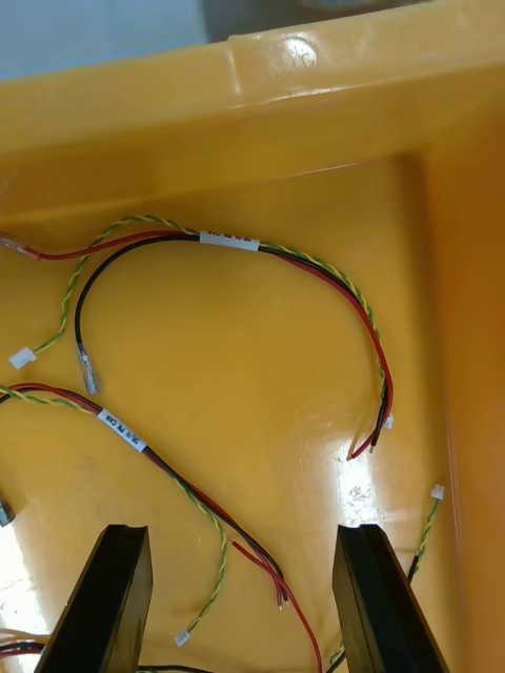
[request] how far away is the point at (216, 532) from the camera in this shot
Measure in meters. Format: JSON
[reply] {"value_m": 0.185}
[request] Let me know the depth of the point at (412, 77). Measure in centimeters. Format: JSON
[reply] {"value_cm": 9.8}
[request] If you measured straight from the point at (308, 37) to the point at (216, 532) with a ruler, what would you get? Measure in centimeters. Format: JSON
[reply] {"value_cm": 18.3}
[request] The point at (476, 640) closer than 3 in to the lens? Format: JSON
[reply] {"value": false}
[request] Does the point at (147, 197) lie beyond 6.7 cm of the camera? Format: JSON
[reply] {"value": true}
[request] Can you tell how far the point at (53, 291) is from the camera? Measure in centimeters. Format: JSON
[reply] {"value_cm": 16.8}
